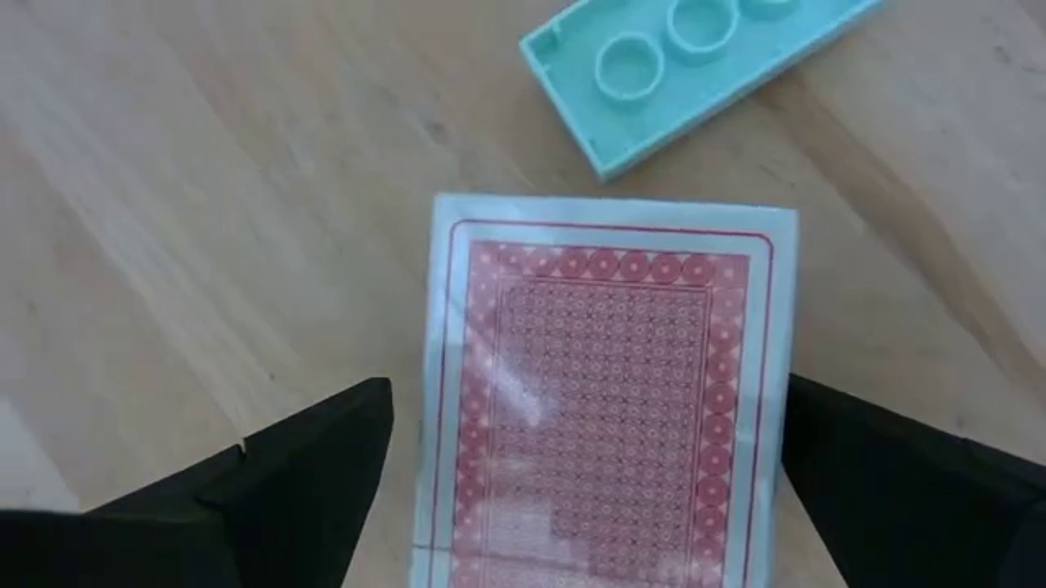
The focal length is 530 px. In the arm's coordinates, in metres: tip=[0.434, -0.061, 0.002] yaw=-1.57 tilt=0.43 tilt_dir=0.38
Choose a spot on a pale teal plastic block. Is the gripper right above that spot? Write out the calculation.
Pale teal plastic block: pixel (644, 64)
Spot straight below the gripper: (576, 392)
Offset right in the image ≈ 0.014 m
Offset up in the image ≈ 0.062 m
Image right, in the arm's axes = (cos(yaw), sin(yaw)) = (cos(-1.57), sin(-1.57)) = (0.001, -1.000)
Image up, in the arm's axes = (-sin(yaw), cos(yaw)) = (1.000, 0.001)
Move = offset right × image right + offset up × image up = 0.014 × (0.001, -1.000) + 0.062 × (1.000, 0.001) = (0.062, -0.014) m
Goal = tip + move = (0.434, -0.061) + (0.062, -0.014) = (0.496, -0.075) m
Length of the move = √(0.062² + (-0.014)²) = 0.064 m
Lined up (within 0.02 m)? 0.064 ≥ 0.02, so no
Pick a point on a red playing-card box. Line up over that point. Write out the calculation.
Red playing-card box: pixel (612, 301)
Spot straight below the gripper: (576, 392)
Offset right in the image ≈ 0.007 m
Offset up in the image ≈ 0.018 m
Image right, in the arm's axes = (cos(yaw), sin(yaw)) = (cos(-1.57), sin(-1.57)) = (0.001, -1.000)
Image up, in the arm's axes = (-sin(yaw), cos(yaw)) = (1.000, 0.001)
Move = offset right × image right + offset up × image up = 0.007 × (0.001, -1.000) + 0.018 × (1.000, 0.001) = (0.018, -0.007) m
Goal = tip + move = (0.434, -0.061) + (0.018, -0.007) = (0.452, -0.068) m
Length of the move = √(0.018² + (-0.007)²) = 0.019 m
Lined up before moving (within 0.02 m)? 0.019 < 0.02, so yes
